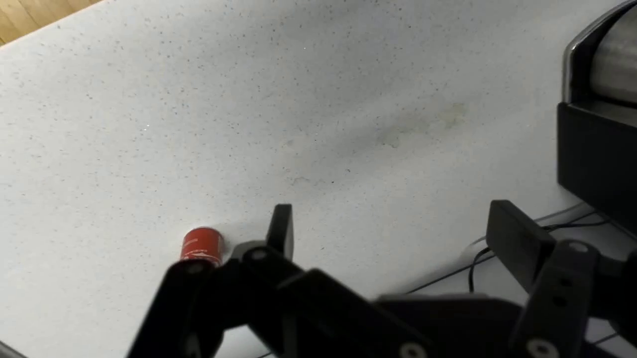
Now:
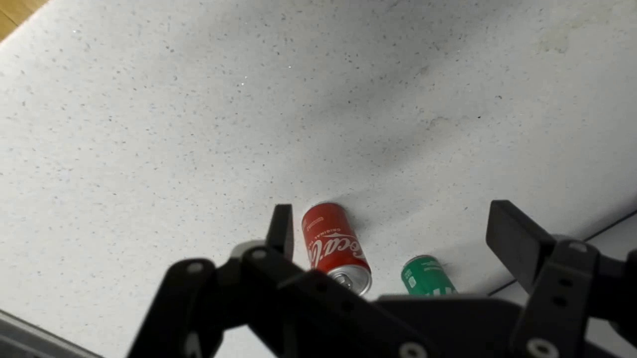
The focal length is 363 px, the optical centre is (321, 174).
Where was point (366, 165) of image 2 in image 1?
[241, 203]
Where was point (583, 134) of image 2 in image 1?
[414, 207]
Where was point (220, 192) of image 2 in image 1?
[116, 206]
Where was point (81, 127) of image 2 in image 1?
[5, 139]
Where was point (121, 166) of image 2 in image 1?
[33, 173]
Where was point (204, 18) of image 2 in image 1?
[119, 80]
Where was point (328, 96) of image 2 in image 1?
[213, 148]
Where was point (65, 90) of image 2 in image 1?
out of view
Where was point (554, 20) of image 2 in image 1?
[388, 125]
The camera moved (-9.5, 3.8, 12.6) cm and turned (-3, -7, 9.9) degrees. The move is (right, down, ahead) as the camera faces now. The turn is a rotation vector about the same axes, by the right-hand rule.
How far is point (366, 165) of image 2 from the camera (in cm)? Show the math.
Same point in image 1: (241, 203)
Lens distortion: small
Without the rotation = (241, 203) rotated by (3, 7, -9.9) degrees = (291, 193)
Disparity in x = 291 − 366 = -75 px
Pixels from centre = 291 − 321 = -30 px
Depth = (focal length × move right − pixels from centre × move ahead) ÷ disparity = (363 × (-9.5) − (-30) × 12.6) ÷ (-75) = (-3448.5 − (-378)) ÷ (-75) = -3070.5 ÷ (-75) = 40.9 cm
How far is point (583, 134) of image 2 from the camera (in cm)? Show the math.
Same point in image 1: (414, 207)
Lens distortion: small
Without the rotation = (414, 207) rotated by (3, 7, -9.9) degrees = (465, 168)
Disparity in x = 465 − 583 = -118 px
Pixels from centre = 465 − 321 = 144 px
Depth = (focal length × move right − pixels from centre × move ahead) ÷ disparity = (363 × (-9.5) − 144 × 12.6) ÷ (-118) = (-3448.5 − 1814.4) ÷ (-118) = -5262.9 ÷ (-118) = 44.6 cm
